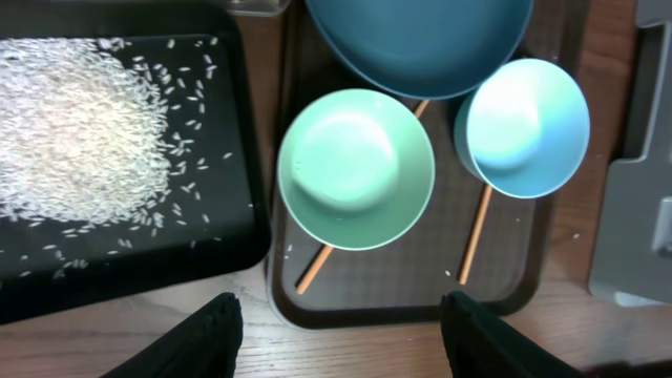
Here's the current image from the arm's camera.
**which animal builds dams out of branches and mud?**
the beaver

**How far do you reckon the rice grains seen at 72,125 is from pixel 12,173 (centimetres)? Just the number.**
5

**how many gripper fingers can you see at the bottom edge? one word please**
two

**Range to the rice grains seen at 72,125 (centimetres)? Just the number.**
24

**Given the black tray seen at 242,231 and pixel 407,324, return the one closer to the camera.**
black tray seen at 242,231

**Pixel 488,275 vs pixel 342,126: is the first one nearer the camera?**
No

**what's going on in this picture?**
a view from above of a wooden surface with a black tray of white grains on the left and another dark tray holding bowls, a cup and thin sticks, with dark gripper fingers at the bottom edge.

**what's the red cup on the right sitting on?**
the cup is light blue, not red, and it's over the dark tray with the sticks.

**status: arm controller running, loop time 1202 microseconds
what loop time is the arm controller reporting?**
it's reporting a loop time of 1202 microseconds.

